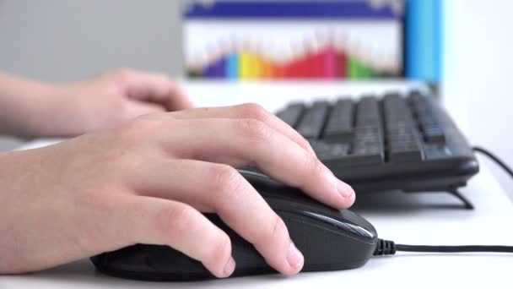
Judging by eye, the black computer mouse at column 301, row 223 is 49.4cm from the camera.
The black keyboard at column 386, row 141 has a depth from the camera of 63.7cm.
Checking point column 2, row 93 against point column 112, row 192, the farther from the camera turns out to be point column 2, row 93.
In camera coordinates, point column 419, row 172 has a depth of 57.5cm.
The distance from the camera to point column 121, row 142 comes out to 50.6cm.
